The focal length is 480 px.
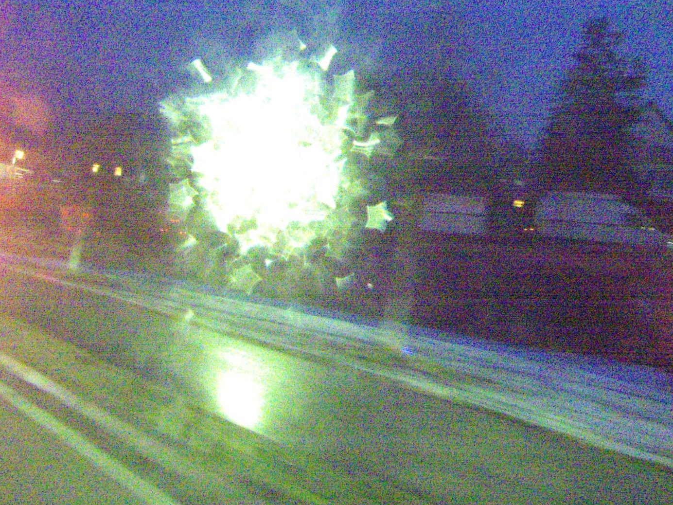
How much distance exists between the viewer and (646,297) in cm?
1625

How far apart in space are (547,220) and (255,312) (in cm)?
1541

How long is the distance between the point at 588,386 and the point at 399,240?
499 inches

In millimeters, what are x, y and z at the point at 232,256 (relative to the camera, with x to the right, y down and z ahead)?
(-5050, 167, 23291)

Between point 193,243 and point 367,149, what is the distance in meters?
17.6

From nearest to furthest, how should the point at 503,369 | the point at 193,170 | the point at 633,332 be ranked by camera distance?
the point at 503,369 < the point at 633,332 < the point at 193,170

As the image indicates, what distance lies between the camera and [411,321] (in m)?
19.4

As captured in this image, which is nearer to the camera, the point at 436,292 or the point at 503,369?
the point at 503,369

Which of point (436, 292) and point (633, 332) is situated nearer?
point (633, 332)

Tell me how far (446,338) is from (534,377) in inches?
204

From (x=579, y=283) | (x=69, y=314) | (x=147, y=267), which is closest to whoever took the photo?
(x=69, y=314)

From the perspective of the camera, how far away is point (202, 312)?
10.8 m

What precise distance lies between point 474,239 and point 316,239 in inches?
309

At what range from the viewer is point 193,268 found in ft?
78.1

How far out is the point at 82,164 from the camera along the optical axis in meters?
14.0

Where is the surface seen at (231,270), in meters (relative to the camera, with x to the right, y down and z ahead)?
(-5.11, 0.83, 23.16)

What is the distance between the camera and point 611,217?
21.7 metres

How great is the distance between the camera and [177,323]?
8.19 m

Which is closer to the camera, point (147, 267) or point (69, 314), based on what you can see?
point (69, 314)

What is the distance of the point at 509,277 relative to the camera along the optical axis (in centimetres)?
1935

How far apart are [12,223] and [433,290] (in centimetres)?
2431

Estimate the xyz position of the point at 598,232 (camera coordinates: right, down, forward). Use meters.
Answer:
(11.77, -0.87, 21.70)

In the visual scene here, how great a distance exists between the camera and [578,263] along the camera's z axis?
61.4ft
